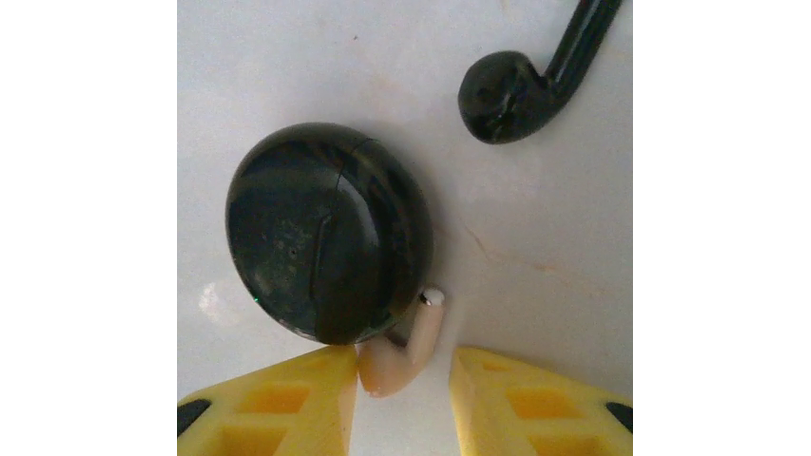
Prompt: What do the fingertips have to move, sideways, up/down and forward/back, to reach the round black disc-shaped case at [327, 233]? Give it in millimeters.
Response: left: 15 mm, up: 39 mm, back: 6 mm

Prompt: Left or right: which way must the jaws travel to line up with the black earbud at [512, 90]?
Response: right

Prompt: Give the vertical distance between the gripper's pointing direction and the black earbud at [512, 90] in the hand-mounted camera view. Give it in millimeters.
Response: up: 65 mm

